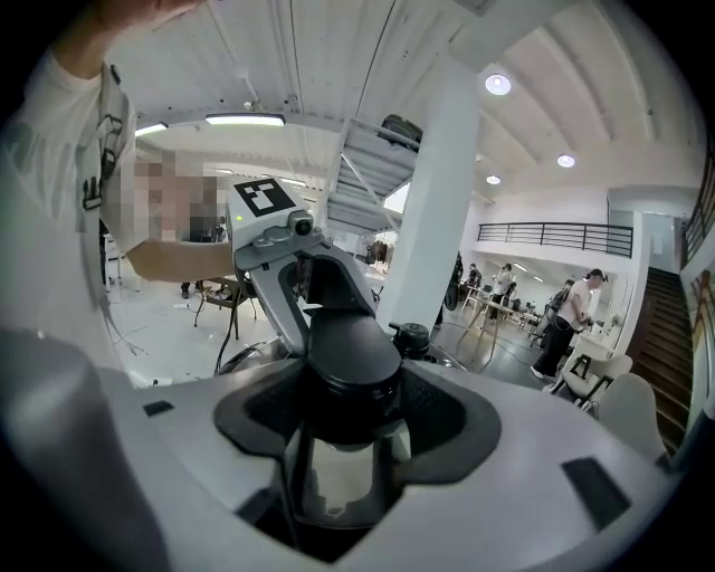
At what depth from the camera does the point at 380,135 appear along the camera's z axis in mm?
823

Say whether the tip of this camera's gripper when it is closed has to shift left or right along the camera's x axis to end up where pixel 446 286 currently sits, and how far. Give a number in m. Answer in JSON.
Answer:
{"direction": "right", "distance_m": 0.449}

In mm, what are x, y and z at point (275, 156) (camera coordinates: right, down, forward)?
(-1881, -2891, 3183)

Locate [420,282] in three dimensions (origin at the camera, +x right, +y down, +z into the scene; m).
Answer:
(0.293, 0.004, 0.743)

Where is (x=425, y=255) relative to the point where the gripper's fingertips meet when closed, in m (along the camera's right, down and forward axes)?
(0.314, -0.169, 0.613)

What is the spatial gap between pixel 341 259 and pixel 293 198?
0.303 feet

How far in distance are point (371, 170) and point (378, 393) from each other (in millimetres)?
1536

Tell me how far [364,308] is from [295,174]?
15.682ft

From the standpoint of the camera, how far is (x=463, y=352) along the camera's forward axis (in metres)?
1.96

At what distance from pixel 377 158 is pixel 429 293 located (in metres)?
1.00

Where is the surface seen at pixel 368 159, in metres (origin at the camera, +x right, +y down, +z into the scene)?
(0.087, -0.904, 1.091)

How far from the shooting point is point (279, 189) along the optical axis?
17.5 cm

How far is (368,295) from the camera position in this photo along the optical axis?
170mm

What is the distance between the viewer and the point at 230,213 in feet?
0.44

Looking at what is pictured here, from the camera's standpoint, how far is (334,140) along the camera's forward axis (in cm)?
242.6

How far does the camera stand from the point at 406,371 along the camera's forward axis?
8.4cm

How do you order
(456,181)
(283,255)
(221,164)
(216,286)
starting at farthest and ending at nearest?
1. (221,164)
2. (216,286)
3. (456,181)
4. (283,255)

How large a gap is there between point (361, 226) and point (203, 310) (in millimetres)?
2220

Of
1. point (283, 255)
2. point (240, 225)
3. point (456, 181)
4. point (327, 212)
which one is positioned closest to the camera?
point (240, 225)

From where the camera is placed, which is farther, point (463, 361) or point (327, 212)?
point (463, 361)

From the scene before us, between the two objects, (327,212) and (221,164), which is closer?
(327,212)

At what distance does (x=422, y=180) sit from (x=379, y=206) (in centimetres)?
26.4

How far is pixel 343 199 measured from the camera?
931 millimetres

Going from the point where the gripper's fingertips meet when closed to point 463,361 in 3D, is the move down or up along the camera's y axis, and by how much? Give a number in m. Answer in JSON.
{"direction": "down", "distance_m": 0.929}

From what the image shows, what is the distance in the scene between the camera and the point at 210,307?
71.23 inches

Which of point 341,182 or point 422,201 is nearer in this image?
point 422,201

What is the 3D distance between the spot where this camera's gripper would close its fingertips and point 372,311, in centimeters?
6.0
